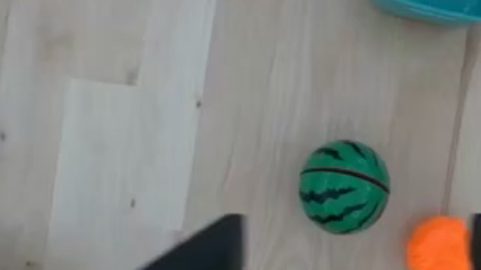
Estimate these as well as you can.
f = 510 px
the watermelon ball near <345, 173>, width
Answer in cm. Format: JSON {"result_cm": 5.7}
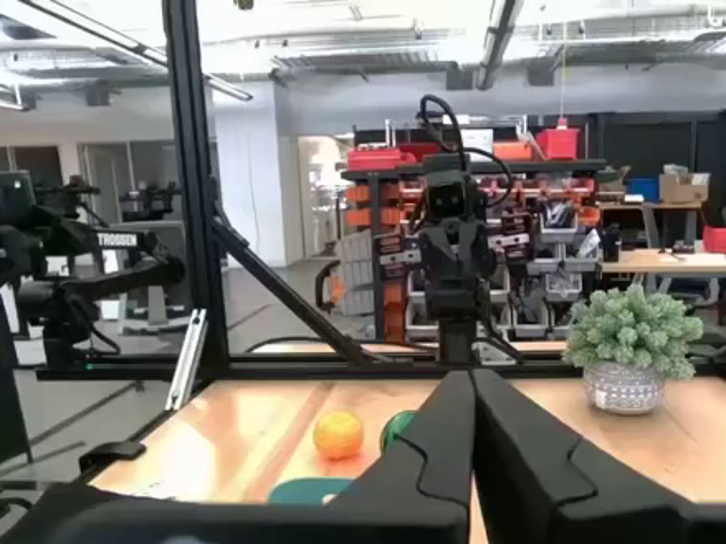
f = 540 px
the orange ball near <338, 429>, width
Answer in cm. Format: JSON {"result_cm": 4.7}
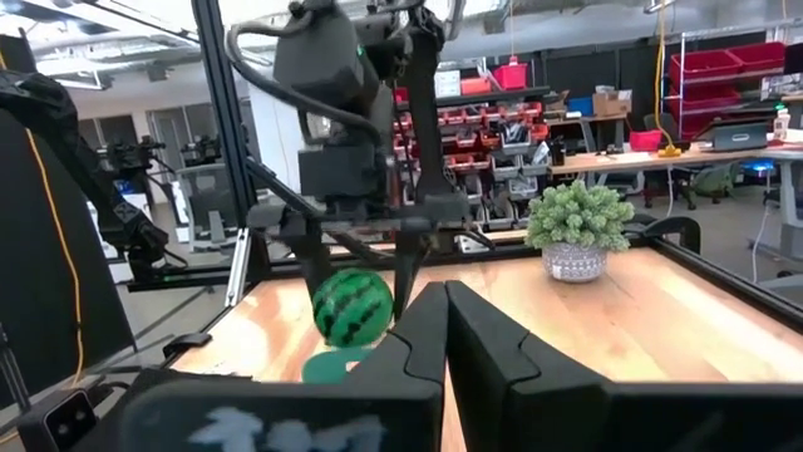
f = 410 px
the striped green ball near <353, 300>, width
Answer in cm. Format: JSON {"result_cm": 5.6}
